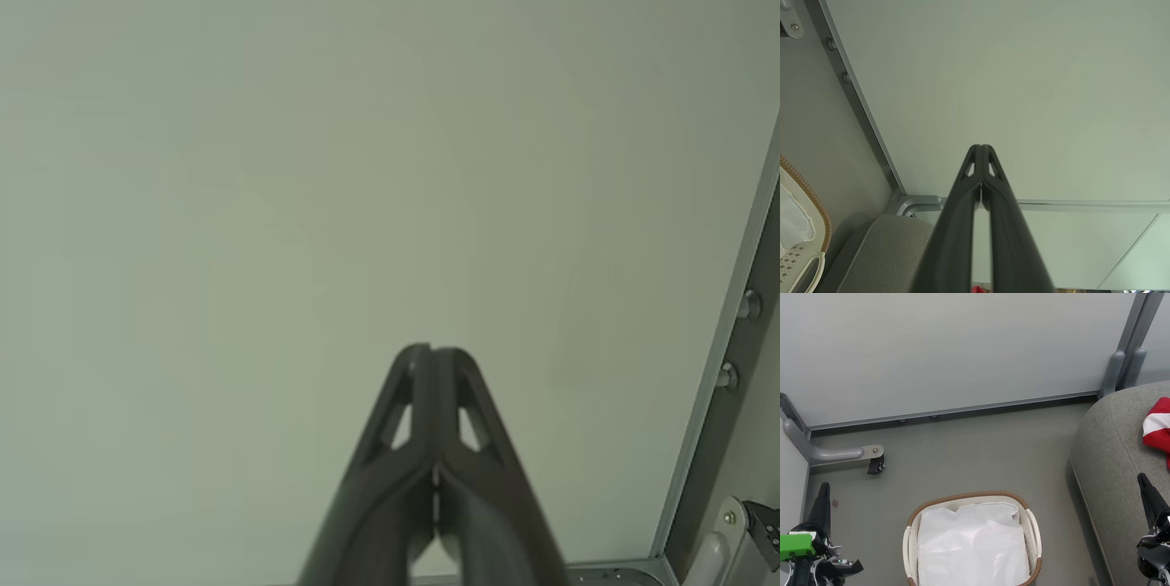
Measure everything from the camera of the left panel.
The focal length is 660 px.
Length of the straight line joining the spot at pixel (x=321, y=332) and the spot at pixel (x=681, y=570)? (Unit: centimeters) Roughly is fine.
Roughly 66 centimeters.

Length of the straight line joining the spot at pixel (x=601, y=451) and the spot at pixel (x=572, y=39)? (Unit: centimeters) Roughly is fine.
Roughly 50 centimeters.

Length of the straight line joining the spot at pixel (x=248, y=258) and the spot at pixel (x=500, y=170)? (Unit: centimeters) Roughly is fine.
Roughly 27 centimeters.

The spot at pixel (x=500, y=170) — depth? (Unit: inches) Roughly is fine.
Roughly 25 inches.

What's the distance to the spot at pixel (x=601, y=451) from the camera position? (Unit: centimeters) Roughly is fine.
Roughly 82 centimeters.

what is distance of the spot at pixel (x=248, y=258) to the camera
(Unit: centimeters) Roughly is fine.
Roughly 67 centimeters.

